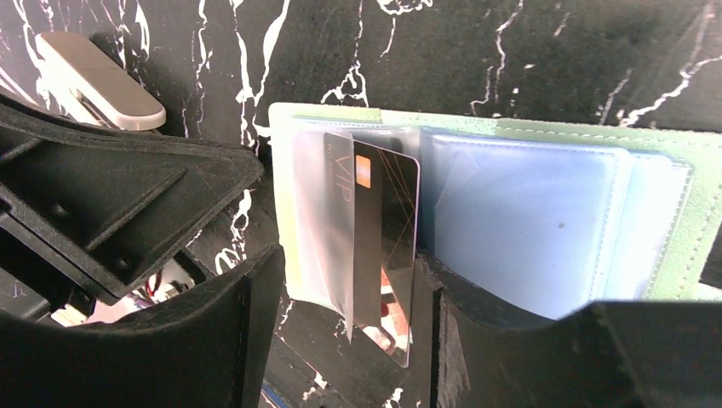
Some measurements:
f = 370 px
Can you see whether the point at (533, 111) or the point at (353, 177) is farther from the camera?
The point at (353, 177).
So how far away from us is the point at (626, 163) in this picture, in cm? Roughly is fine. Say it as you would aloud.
Ten centimetres.
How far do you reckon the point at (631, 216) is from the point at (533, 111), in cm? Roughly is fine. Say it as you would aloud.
Four centimetres.
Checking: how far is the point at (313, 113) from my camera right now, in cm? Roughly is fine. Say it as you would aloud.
Sixteen centimetres.
